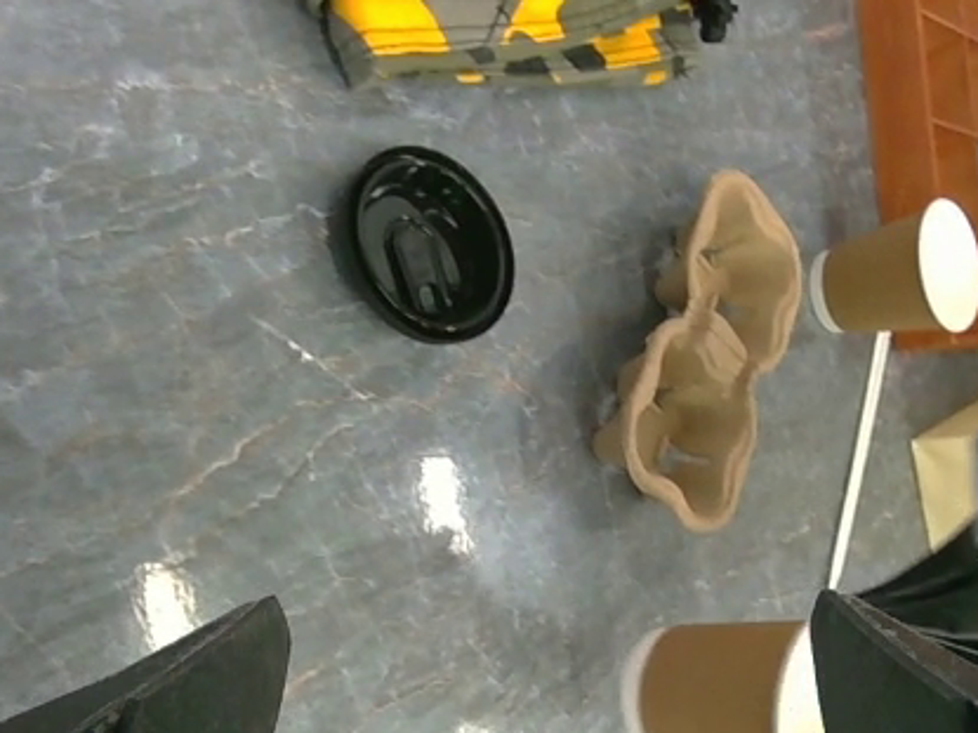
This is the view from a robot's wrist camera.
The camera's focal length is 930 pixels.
Relative to the end effector, the round black lid at [420, 241] falls on the left.
The fingertips would draw even with the round black lid at [420, 241] after a forward move of 284 mm.
